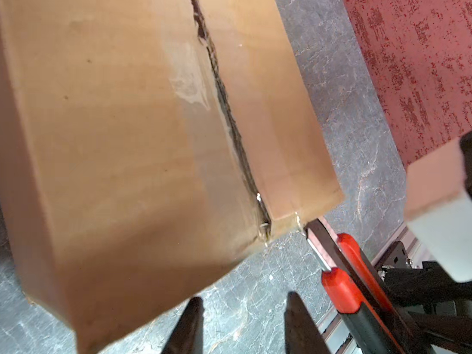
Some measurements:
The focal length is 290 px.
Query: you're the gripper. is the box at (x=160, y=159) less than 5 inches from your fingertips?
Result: Yep.
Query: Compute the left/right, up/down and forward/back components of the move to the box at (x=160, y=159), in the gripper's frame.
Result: Left by 1.1 inches, up by 1.5 inches, forward by 1.0 inches.
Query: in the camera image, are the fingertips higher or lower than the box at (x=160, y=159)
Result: Lower.
